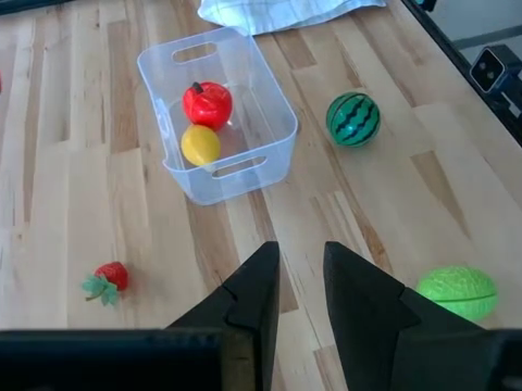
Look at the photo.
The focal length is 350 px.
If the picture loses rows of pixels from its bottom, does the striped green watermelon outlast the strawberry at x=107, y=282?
yes

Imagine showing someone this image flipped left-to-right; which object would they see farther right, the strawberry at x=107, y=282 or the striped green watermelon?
the strawberry

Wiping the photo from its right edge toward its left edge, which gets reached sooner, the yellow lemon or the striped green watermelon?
the striped green watermelon

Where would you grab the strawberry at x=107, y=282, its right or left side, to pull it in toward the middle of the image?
right

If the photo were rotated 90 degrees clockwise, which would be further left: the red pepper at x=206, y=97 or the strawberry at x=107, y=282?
the strawberry

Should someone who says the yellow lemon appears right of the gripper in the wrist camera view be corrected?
yes

